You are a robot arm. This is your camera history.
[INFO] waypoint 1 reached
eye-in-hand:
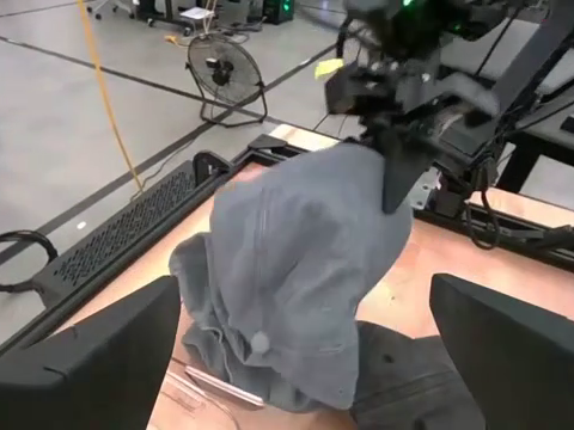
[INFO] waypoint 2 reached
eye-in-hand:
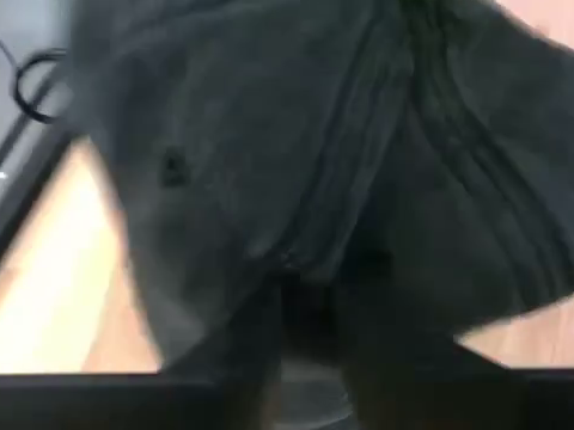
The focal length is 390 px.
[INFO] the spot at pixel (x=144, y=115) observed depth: 11.2 centimeters
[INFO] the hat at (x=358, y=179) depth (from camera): 9.8 centimeters
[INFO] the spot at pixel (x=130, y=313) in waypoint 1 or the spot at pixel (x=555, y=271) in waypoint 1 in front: the spot at pixel (x=130, y=313) in waypoint 1
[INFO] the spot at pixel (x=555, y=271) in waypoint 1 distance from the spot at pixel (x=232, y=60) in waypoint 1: 239.8 centimeters
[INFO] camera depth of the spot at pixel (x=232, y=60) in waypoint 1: 257.8 centimeters
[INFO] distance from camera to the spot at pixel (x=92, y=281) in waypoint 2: 29.8 centimeters
